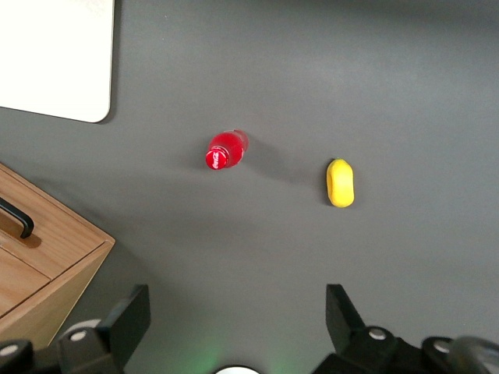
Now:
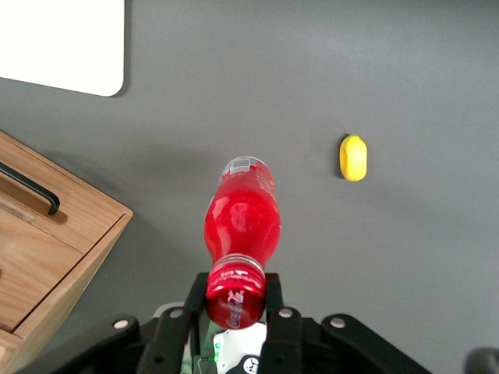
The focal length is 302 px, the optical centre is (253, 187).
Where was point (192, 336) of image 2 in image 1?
on the gripper
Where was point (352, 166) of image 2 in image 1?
[338, 191]
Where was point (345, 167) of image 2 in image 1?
[332, 193]
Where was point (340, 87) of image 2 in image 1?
[323, 111]
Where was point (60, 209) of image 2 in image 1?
[34, 233]
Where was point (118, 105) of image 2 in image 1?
[104, 131]
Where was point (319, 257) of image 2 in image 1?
[311, 293]
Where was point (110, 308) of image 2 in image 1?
hidden
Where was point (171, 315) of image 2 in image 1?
on the gripper
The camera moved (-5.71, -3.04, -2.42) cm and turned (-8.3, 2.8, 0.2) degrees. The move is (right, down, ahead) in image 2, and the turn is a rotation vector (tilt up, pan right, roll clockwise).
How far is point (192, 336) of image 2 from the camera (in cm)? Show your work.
Same point in image 1: it moves with the camera, so can't triangulate
Depth ≈ 11.5 cm
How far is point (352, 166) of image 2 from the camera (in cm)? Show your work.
Same point in image 1: (338, 191)
Lens distortion: small
Corrected for the turn = (338, 191) rotated by (8.3, -2.8, -0.2) degrees = (323, 147)
Parallax in x = 323 - 352 = -29 px
Pixels from centre = 323 - 253 = 70 px
Depth = (focal length * move right - pixels from centre * move ahead) / parallax = (302 * (-5.71) - 70 * (-2.42)) / (-29) = (-1724.42 - (-169.4)) / (-29) = -1555.02 / (-29) = 53.6 cm
